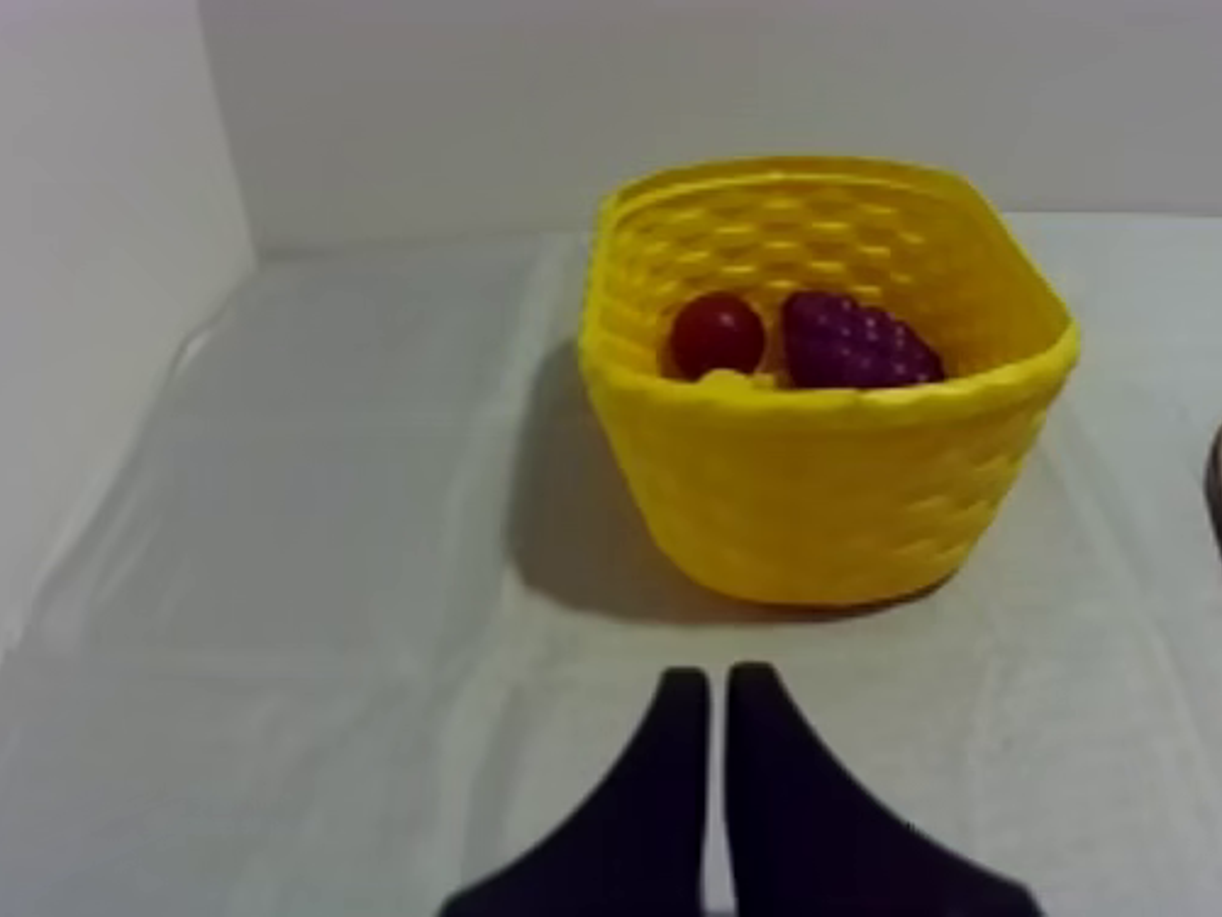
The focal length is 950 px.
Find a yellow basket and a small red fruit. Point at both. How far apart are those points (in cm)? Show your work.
Yellow basket: pixel (818, 496), depth ~ 32.1 cm
Small red fruit: pixel (715, 325), depth ~ 48.5 cm
Difference across the image ~ 8.9 cm
Depth difference = 48.5 - 32.1 = 16.4 cm
Total distance = sqrt(difference across the image**2 + depth difference**2) = sqrt(8.9**2 + 16.4**2) = 18.7 cm
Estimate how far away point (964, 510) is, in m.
0.340
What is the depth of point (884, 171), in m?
0.480
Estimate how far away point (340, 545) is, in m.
0.441
